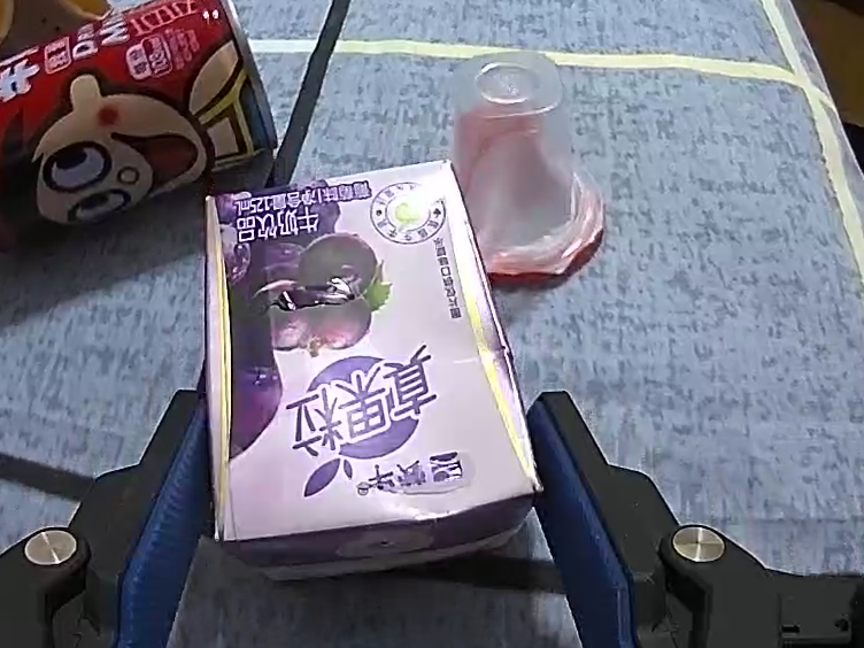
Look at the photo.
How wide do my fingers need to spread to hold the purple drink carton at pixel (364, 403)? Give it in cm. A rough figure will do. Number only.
5
